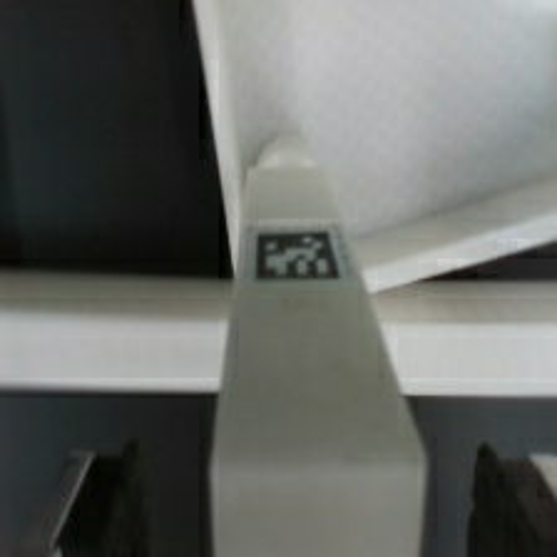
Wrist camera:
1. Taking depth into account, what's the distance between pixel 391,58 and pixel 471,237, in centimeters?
Around 5.7 centimeters, point to point.
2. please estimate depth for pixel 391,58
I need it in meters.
That's 0.180 meters.
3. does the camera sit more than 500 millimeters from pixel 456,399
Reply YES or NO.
NO.
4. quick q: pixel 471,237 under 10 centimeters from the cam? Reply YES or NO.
NO.
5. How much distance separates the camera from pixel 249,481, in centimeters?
5.8 centimeters.
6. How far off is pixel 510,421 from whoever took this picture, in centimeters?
About 22.2 centimeters from the camera.
